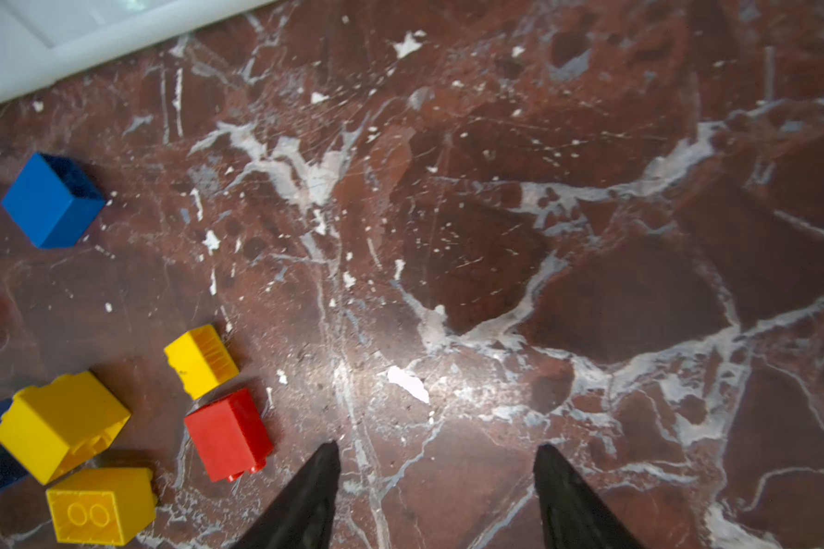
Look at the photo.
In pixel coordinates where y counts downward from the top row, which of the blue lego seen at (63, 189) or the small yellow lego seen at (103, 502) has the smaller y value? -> the blue lego
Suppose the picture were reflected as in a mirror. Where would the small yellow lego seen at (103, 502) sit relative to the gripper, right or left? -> right
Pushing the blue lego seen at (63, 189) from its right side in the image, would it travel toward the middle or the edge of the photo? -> the edge
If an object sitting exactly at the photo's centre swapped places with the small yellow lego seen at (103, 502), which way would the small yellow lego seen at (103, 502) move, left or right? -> right
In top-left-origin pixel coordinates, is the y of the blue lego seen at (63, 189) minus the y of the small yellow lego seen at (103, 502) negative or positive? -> negative
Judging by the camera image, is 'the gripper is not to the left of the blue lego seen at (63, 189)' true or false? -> true
